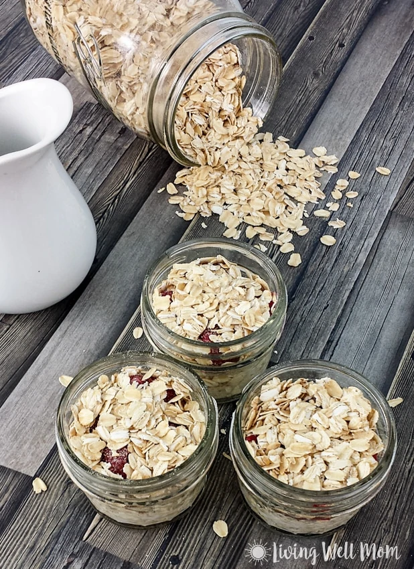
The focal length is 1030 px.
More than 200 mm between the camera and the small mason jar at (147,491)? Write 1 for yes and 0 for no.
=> 1
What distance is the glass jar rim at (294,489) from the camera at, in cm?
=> 41.7 cm
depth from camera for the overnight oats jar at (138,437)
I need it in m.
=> 0.438 m
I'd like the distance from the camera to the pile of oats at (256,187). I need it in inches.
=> 22.9 in
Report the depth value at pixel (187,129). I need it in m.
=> 0.574 m
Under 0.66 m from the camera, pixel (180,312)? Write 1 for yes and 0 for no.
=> 1
